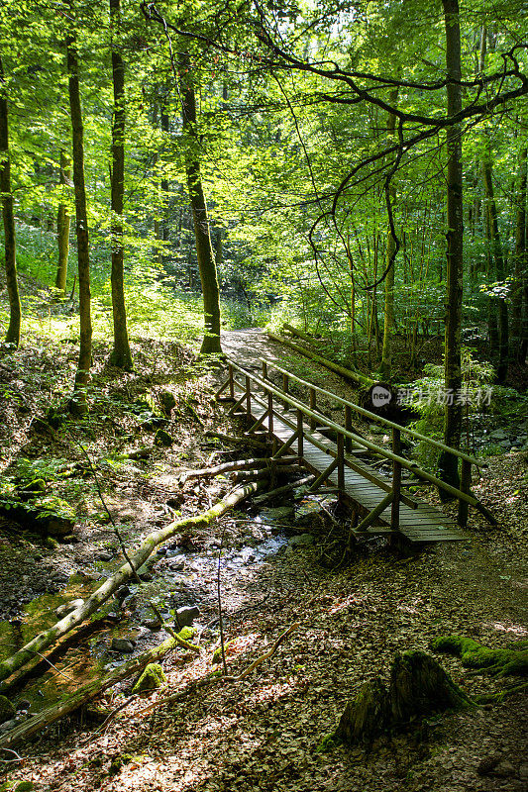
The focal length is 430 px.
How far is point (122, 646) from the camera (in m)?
4.496
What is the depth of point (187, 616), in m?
4.918
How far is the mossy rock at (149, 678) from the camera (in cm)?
394.1
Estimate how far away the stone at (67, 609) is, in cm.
469.5
